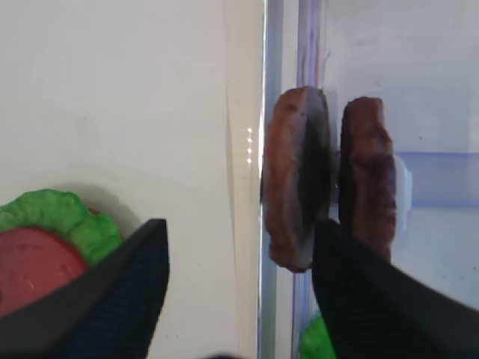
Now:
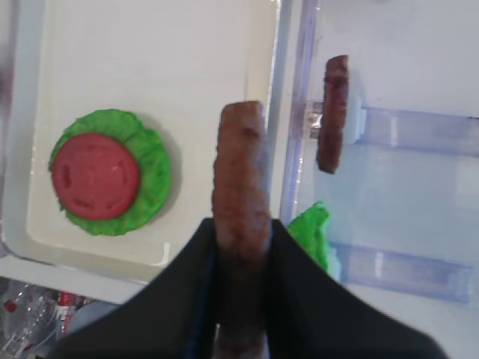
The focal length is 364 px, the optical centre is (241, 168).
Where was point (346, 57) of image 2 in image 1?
[378, 103]
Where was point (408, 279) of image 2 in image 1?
out of view
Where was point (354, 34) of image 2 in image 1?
[378, 46]
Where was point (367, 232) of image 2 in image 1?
hidden
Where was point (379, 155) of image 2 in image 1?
[432, 219]
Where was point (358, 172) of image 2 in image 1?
[404, 246]
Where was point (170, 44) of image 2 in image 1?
[114, 86]
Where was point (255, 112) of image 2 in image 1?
moved
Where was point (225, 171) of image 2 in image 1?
moved
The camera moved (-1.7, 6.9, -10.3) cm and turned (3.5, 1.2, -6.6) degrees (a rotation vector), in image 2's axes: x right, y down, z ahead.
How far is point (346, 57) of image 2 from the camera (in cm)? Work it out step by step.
In image 1: (378, 103)
Lens distortion: small
With the camera's turn undone = (378, 103) rotated by (-3.5, -1.2, 6.6) degrees = (374, 142)
Disparity in y = 142 - 57 = 85 px
Pixels from centre = 142 - 168 = -26 px
Depth = (focal length * move down - pixels from centre * move ahead) / disparity = (364 * 6.9 - (-26) * (-10.3)) / 85 = (2511.6 - 267.8) / 85 = 2243.8 / 85 = 26.4 cm
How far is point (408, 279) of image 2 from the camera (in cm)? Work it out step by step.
In image 1: out of view, so can't triangulate
Depth ~ 32.4 cm
